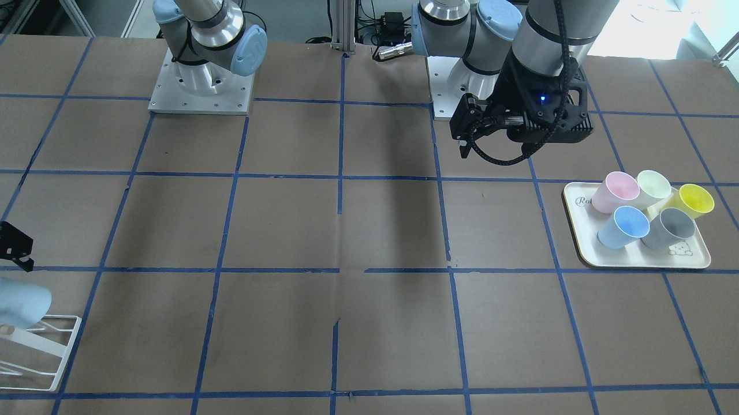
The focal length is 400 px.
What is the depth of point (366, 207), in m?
0.934
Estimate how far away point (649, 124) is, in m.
1.098
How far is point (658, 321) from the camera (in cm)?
83.0
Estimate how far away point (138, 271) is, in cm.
83.3
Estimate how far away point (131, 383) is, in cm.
72.4
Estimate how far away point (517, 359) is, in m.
0.778
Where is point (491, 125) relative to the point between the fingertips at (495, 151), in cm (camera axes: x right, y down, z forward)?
-2.8, -2.2, -7.4
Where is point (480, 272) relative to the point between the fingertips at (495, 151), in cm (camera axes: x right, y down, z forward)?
5.7, 22.0, 28.5
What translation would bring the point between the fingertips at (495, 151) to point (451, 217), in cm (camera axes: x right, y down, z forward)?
0.7, 10.1, 35.2
